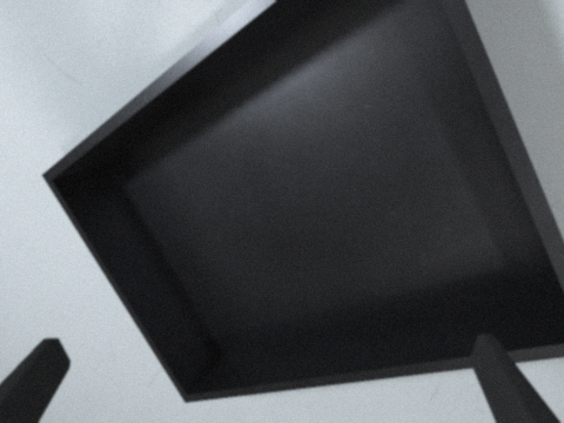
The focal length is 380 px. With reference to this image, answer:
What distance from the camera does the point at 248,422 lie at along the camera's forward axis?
1.105ft

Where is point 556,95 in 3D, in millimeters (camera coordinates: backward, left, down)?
(-160, -120, -51)

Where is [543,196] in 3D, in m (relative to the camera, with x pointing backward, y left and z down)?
(-0.137, -0.098, -0.005)

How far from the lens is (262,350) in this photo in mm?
288

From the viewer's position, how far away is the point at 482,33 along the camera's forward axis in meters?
0.164

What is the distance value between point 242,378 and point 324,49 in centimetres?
21.6

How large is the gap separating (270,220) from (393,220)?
0.078 metres

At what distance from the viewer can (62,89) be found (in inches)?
11.39

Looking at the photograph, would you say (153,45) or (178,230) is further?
(178,230)

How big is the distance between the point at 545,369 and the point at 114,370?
385mm

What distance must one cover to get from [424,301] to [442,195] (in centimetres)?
6.6

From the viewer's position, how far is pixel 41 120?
312 mm

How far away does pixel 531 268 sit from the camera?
0.610ft

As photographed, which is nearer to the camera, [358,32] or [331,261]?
[358,32]

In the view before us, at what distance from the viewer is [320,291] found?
248 millimetres

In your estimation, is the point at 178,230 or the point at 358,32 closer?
the point at 358,32

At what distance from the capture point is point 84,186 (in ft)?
0.909

